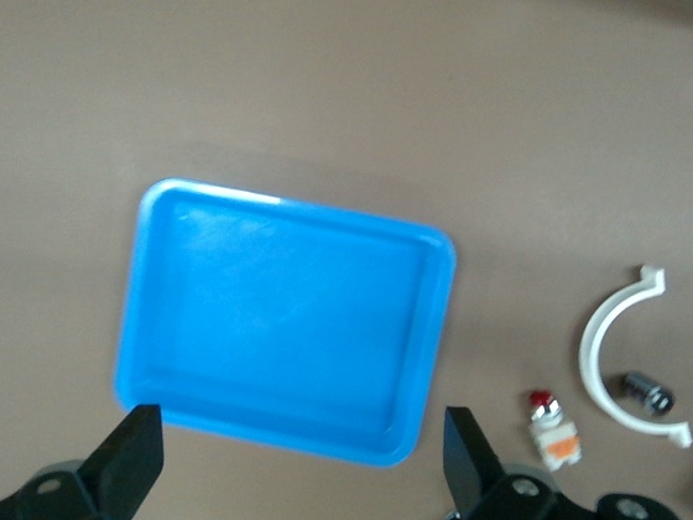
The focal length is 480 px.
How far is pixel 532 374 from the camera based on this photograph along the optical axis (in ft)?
1.784

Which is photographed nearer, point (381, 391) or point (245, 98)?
point (245, 98)

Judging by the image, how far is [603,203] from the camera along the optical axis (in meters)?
0.524

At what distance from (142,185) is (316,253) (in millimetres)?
205

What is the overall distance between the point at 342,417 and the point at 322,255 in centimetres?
18.6

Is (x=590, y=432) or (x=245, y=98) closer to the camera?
(x=245, y=98)

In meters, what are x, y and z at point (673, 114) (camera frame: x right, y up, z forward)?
(0.349, 0.155, 0.514)

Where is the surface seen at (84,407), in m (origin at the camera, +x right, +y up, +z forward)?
(-0.304, -0.171, 0.546)

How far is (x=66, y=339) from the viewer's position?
53.7 cm

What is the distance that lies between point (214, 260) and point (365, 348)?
194mm

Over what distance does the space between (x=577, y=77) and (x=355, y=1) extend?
248 millimetres

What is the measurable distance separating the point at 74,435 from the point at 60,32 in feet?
1.485

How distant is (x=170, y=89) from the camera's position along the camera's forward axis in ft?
1.666

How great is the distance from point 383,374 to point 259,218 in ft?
0.727

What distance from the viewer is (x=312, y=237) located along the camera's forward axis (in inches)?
20.61

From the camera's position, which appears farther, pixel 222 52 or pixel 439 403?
pixel 439 403

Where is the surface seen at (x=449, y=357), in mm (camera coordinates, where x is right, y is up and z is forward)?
(115, -108, 542)

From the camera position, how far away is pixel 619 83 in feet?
1.675

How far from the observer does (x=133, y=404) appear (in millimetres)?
517

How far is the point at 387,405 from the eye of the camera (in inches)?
21.48

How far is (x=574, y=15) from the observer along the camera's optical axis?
0.503m
